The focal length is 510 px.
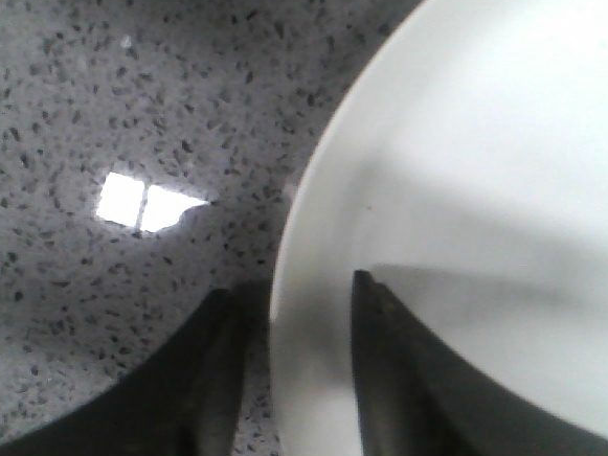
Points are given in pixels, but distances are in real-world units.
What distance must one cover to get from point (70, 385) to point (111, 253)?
0.035 m

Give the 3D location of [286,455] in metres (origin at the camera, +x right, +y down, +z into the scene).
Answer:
(-0.004, 0.052, 0.121)

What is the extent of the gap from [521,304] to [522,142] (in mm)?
39

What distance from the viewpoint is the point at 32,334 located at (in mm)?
126

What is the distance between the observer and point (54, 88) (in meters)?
0.114

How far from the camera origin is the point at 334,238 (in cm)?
11.6

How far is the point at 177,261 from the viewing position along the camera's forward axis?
124 mm

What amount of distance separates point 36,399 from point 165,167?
0.219ft

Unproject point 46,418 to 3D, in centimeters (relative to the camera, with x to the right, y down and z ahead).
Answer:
(-6.4, 4.8, 13.0)

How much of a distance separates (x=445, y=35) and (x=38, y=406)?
0.426 feet

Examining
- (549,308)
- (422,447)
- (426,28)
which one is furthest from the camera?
(549,308)

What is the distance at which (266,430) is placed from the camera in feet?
0.441

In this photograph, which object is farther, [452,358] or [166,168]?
[166,168]

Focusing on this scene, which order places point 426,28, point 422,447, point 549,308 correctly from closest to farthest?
1. point 422,447
2. point 426,28
3. point 549,308

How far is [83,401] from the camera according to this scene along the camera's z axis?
0.129 m

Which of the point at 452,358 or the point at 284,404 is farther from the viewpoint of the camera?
the point at 284,404

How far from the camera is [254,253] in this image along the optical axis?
12.4 centimetres

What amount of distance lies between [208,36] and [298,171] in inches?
1.44

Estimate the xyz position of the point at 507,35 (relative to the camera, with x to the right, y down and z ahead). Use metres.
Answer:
(0.044, -0.042, 0.111)

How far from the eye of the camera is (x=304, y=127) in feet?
0.389

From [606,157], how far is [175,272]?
10.5 cm

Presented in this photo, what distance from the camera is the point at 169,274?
124 mm

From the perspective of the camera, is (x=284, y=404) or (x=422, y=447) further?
(x=284, y=404)
